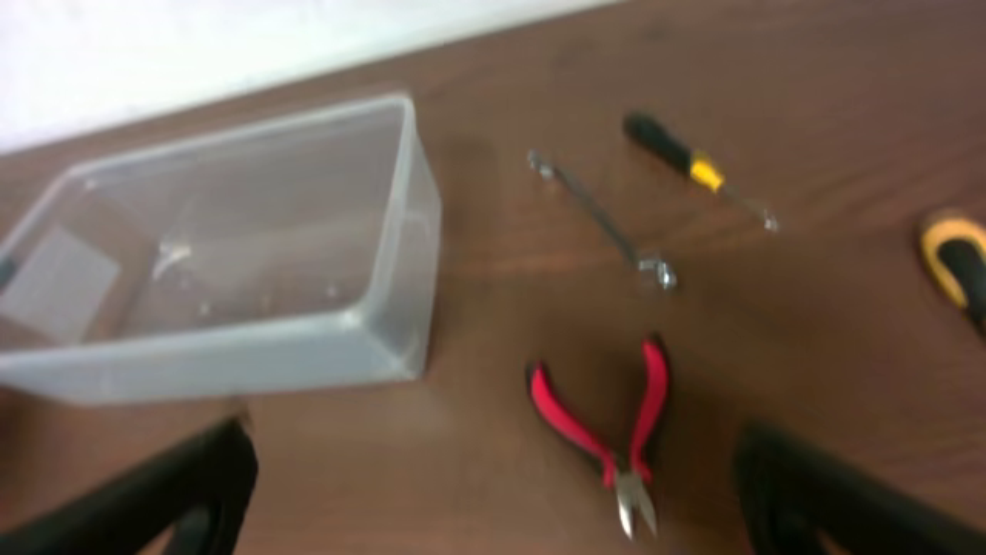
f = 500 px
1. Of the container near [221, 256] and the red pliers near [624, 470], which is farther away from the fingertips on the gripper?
The container.
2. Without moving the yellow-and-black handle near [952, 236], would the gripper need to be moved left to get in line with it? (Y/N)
N.
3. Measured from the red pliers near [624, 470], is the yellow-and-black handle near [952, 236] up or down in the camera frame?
Up.
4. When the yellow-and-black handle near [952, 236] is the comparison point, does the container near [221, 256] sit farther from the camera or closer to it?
Farther.
